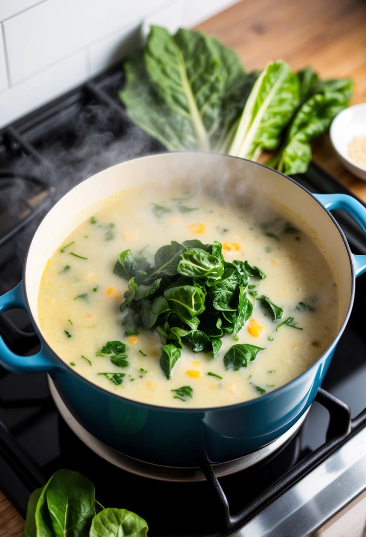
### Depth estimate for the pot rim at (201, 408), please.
~26.0in

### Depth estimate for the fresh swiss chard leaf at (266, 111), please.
~37.9in

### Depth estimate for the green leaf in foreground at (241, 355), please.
~29.2in

